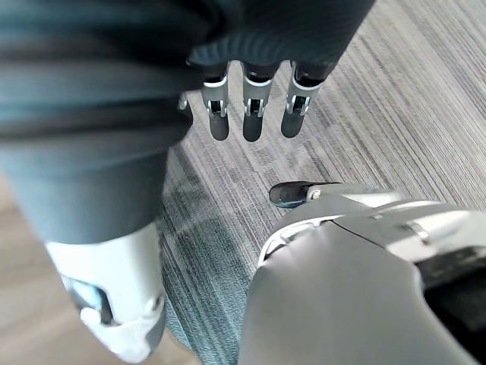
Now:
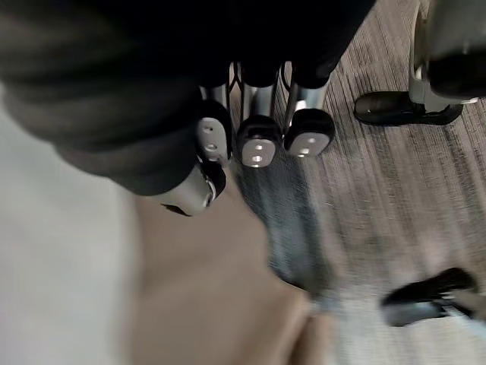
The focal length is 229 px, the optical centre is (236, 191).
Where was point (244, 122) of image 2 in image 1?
on the gripper
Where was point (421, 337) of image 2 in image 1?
out of view
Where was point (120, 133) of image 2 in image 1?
on the gripper
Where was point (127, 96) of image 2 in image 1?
on the gripper
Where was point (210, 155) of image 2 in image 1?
on the gripper
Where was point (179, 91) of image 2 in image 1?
on the gripper
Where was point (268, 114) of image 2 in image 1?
on the gripper
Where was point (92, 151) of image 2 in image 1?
on the gripper
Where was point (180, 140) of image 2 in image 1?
on the gripper
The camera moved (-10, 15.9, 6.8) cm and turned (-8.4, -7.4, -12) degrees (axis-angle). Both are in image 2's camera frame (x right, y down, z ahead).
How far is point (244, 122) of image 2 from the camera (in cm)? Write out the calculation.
Same point in image 1: it moves with the camera, so can't triangulate
Depth by eye ≈ 9.3 cm
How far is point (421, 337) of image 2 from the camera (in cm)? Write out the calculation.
Same point in image 1: out of view, so can't triangulate
Depth by eye ≈ 50.0 cm
